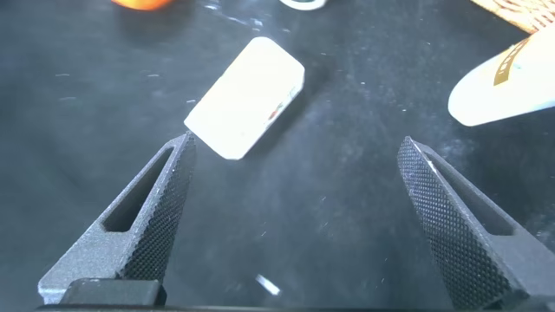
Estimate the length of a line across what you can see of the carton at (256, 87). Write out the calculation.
Physical span ≈ 8.2 cm
Endpoints: (208, 144), (287, 52)
Span in pixels = √((287 - 208)² + (144 - 52)²) = 121 px
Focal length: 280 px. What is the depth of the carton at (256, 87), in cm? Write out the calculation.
Distance from the camera = focal length · physical span / span in pixels = 280 · 8.2 / 121 = 19.0 cm
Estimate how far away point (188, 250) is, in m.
0.231
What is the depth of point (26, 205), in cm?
24.8
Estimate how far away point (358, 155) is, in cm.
21.9
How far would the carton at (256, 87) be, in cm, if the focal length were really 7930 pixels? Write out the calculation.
Distance from the camera = focal length · physical span / span in pixels = 7930 · 8.2 / 121 = 537.4 cm
